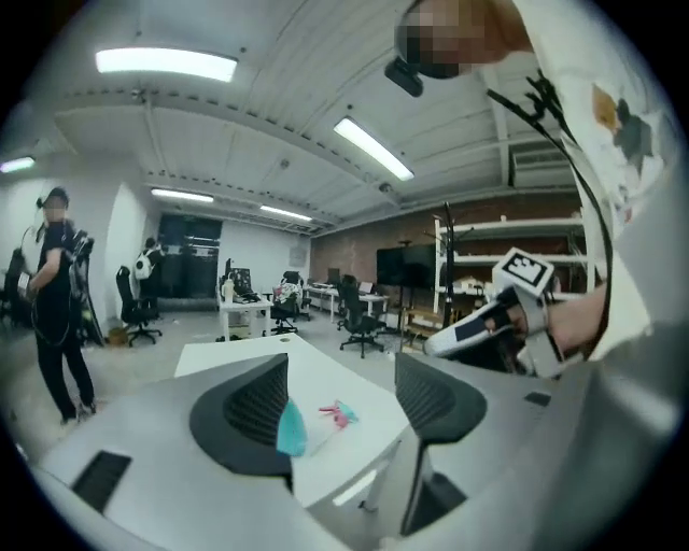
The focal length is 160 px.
(1) Which object has the greater depth, the point at (335, 156) or the point at (198, 350)?
Solution: point at (335, 156)
(2) What's the depth to the point at (196, 279), in m?
Solution: 3.79
(3) Quick one: the point at (207, 213) or the point at (242, 330), which is farther out from the camera?
Solution: point at (207, 213)
(4) Which object, the point at (375, 163) or the point at (380, 151), has more distance to the camera?
Solution: point at (375, 163)
